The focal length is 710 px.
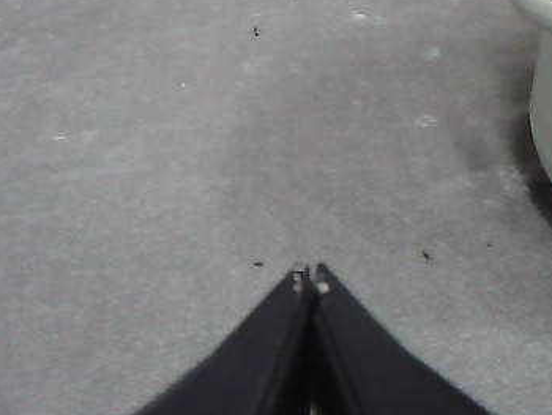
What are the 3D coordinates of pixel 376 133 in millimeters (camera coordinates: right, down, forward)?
(55, -40, 387)

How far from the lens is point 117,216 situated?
0.349 metres

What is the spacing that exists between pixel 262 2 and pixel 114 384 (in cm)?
36.5

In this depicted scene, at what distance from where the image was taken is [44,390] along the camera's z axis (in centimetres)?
27.1

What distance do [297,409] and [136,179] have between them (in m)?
0.273

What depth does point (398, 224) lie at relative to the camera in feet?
1.067

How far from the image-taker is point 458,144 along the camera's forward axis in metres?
0.372

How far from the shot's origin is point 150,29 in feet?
1.742

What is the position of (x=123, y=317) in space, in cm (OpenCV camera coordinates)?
(-6.1, 4.4, 29.6)

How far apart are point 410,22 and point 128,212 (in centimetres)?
26.0

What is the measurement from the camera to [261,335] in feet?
0.339

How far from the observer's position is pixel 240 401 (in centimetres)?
8.6

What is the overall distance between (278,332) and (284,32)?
0.425 m

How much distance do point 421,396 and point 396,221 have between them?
0.244m

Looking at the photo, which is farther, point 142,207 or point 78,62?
point 78,62

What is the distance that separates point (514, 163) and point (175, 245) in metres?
0.171

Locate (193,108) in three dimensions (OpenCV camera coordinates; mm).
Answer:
(-50, -60, 428)

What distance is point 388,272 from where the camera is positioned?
0.990 ft

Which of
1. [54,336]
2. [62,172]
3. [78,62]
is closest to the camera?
[54,336]

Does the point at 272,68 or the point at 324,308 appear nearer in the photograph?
the point at 324,308

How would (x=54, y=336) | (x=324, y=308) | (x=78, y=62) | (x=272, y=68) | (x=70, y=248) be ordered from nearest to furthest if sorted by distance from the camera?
(x=324, y=308)
(x=54, y=336)
(x=70, y=248)
(x=272, y=68)
(x=78, y=62)

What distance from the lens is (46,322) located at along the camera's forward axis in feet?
0.978

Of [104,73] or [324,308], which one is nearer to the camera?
[324,308]
